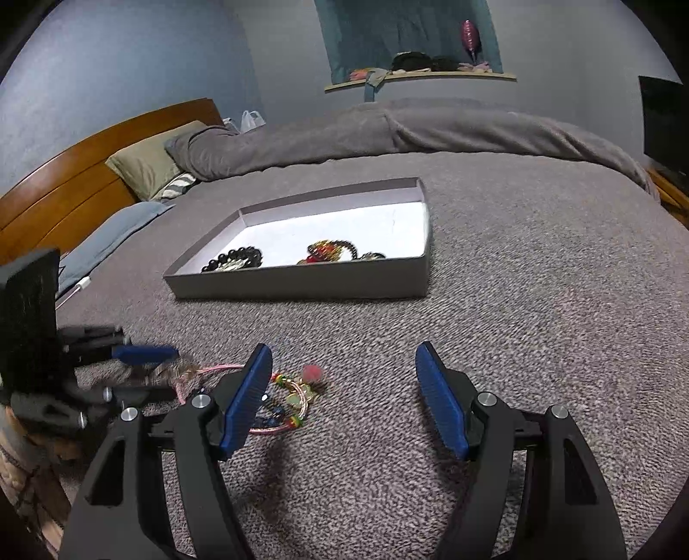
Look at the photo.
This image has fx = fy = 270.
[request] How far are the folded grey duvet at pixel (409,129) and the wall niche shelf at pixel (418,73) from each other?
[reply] 165.0 cm
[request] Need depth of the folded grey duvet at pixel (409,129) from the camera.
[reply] 59.2 cm
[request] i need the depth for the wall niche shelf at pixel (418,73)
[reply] 156.2 cm
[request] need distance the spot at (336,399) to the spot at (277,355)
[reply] 5.6 cm
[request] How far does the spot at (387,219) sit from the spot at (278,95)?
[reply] 245.8 cm
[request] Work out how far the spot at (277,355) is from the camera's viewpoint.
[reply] 17.3 cm
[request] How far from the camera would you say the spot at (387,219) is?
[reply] 31.0 cm
